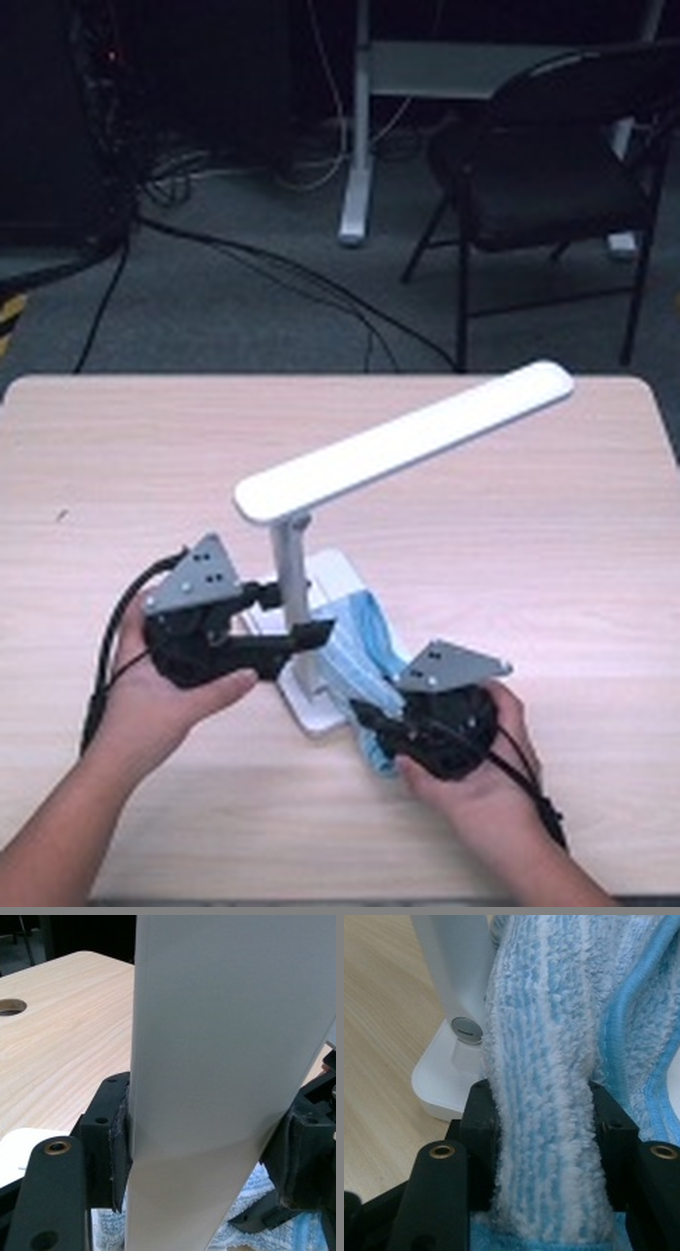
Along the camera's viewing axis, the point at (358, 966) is 219 mm out.
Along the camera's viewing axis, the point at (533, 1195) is 70 mm out.
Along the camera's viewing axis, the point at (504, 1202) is 72 mm out.
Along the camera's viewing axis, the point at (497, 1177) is 74 mm out.
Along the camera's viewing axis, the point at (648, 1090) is 102 mm out.
